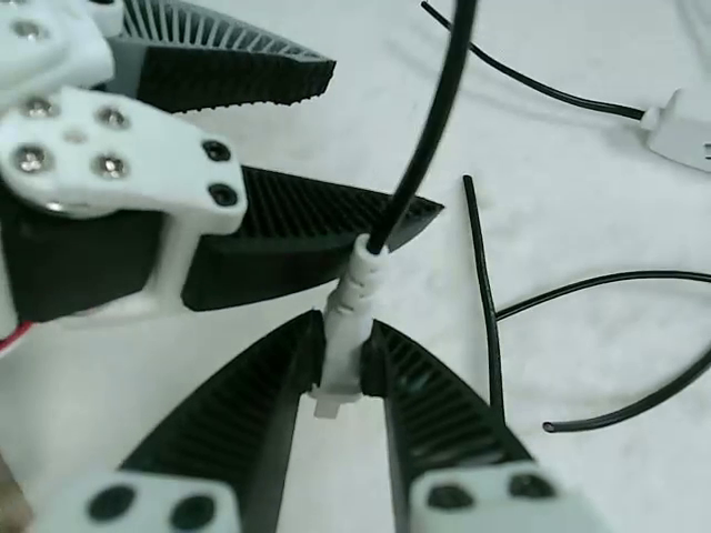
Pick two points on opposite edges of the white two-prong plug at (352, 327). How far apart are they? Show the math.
Physical span ≈ 1.2 cm
Endpoints: (324, 321), (371, 331)
Span in pixels = √((371 − 324)² + (331 − 321)²) = 48 px
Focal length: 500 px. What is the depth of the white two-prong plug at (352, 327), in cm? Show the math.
Distance from the camera = focal length × physical span / span in pixels = 500 × 1.2 / 48 = 12.5 cm
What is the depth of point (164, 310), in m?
0.105
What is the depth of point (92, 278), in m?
0.088
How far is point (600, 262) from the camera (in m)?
0.235
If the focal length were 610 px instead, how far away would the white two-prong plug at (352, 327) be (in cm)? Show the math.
Distance from the camera = focal length × physical span / span in pixels = 610 × 1.2 / 48 = 15.2 cm
